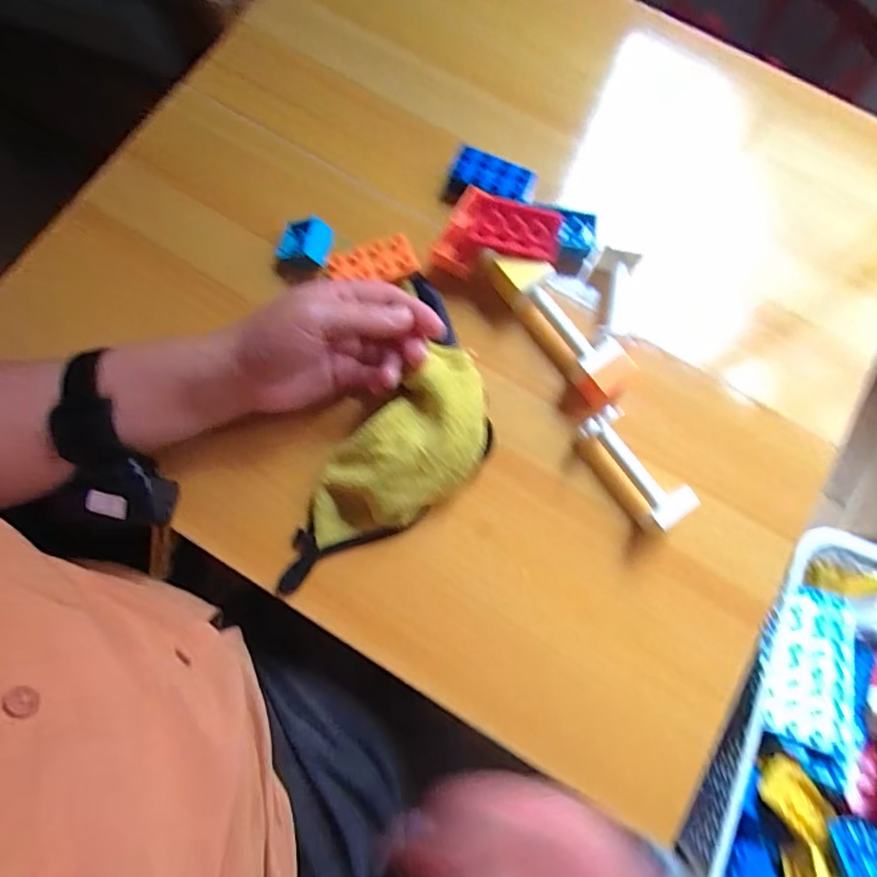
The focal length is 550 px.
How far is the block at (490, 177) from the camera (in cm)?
43.3
